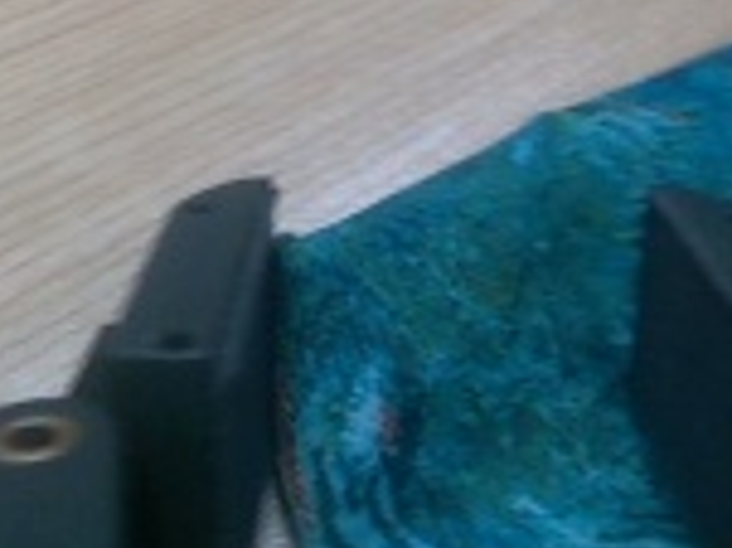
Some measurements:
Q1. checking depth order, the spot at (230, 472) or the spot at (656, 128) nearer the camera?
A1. The spot at (230, 472)

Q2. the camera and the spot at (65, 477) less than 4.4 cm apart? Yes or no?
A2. No

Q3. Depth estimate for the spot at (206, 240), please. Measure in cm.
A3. 9.0 cm

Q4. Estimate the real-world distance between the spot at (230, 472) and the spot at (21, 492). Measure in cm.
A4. 1.6 cm

